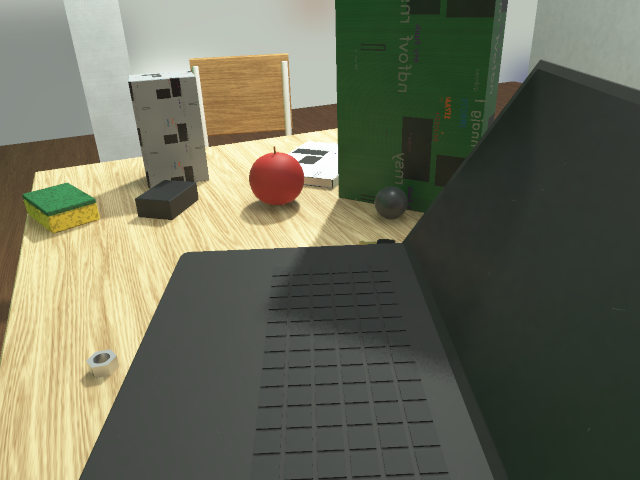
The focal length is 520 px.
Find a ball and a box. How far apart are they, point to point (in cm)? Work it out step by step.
Ball: at (391, 202), depth ≈ 60.8 cm
Box: at (169, 126), depth ≈ 73.2 cm
Difference across the image ≈ 31.9 cm
Depth difference = 73.2 - 60.8 = 12.4 cm
Distance = √(difference across the image² + depth difference²) = √(31.9² + 12.4²) = 34.2 cm
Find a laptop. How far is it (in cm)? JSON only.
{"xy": [418, 327], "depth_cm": 41.3}
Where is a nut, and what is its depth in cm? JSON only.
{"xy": [102, 363], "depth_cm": 38.9}
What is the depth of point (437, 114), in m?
0.587
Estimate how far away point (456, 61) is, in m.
0.554
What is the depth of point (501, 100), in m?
5.230
